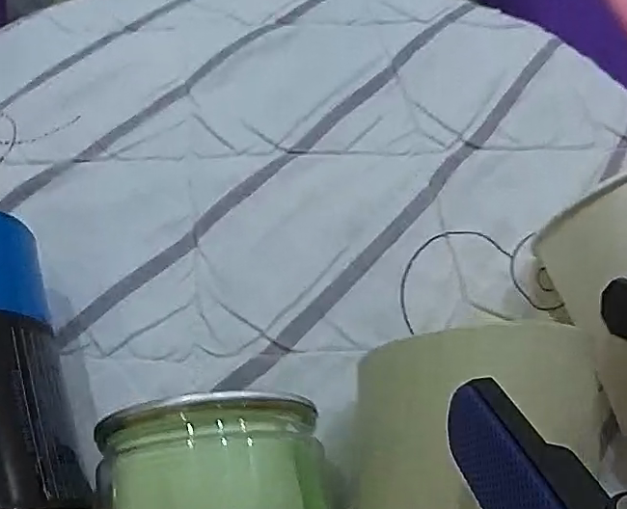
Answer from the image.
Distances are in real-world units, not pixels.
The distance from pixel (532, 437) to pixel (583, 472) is 0.5 in.
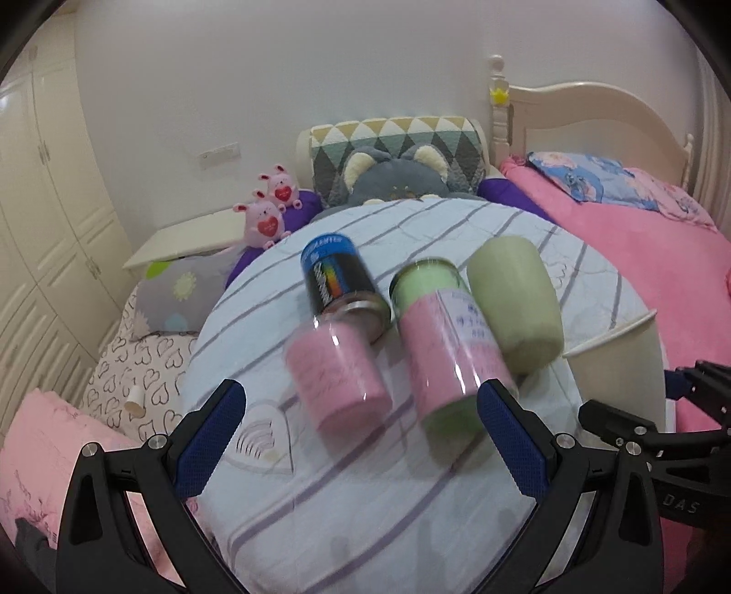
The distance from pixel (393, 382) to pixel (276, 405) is 3.8 in.
